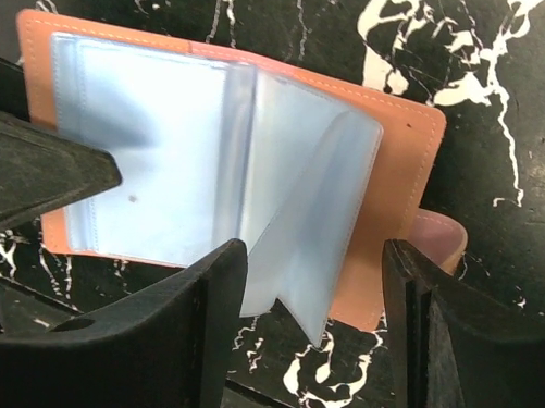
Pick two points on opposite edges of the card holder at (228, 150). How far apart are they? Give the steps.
True span ≈ 11.7 cm
Edges: (57, 119), (351, 228)
Apparent span = sqrt((351 - 57)^2 + (228 - 119)^2) = 314 px
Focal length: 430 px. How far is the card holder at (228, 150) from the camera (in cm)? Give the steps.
Distance = focal length * true span / apparent span = 430 * 11.7 / 314 = 16.0 cm
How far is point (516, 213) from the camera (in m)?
0.161
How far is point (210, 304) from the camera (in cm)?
10.0
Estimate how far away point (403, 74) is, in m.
0.153
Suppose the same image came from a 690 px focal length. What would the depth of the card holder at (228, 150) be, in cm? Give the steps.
Distance = focal length * true span / apparent span = 690 * 11.7 / 314 = 25.7 cm
